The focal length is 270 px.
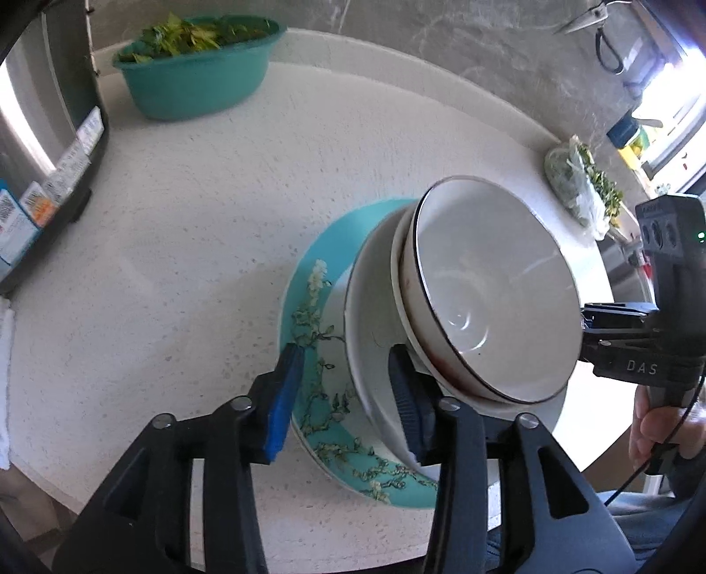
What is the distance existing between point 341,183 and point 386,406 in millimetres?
200

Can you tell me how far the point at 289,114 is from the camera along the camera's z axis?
0.265m

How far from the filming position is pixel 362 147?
0.897 feet

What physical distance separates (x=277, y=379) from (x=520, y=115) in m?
0.673

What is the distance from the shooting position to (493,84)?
1.255 feet

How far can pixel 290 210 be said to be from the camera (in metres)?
0.215

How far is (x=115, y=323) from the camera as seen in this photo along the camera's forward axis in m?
0.140

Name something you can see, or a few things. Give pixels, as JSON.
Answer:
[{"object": "large white bowl", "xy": [366, 318]}]

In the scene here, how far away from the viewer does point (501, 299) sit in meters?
0.169

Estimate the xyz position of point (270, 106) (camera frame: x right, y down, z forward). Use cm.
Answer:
(-9.0, -21.3, 26.5)

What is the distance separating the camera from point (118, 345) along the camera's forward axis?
0.446 ft

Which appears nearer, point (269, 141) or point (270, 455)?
point (270, 455)

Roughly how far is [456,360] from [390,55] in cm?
49.4

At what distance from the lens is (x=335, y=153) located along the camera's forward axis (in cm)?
25.7

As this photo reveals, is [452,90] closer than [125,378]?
No

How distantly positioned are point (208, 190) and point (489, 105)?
545mm

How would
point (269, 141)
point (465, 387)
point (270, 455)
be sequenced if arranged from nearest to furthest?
point (270, 455), point (465, 387), point (269, 141)

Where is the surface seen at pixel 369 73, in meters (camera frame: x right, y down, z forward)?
(0.040, -0.354, 0.357)
